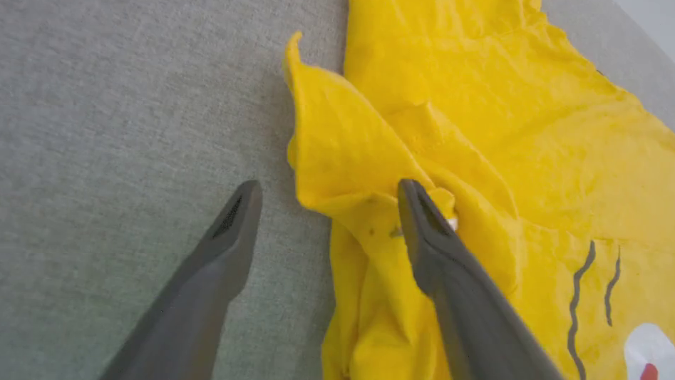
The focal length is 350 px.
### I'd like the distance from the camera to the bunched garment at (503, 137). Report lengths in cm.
about 19.6 centimetres

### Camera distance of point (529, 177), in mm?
about 200 millimetres

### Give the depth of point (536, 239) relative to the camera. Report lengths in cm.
about 19.4 centimetres

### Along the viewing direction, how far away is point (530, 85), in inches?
about 8.5 inches

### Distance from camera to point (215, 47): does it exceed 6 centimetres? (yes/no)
yes

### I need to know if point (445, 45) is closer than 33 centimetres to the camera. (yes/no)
yes

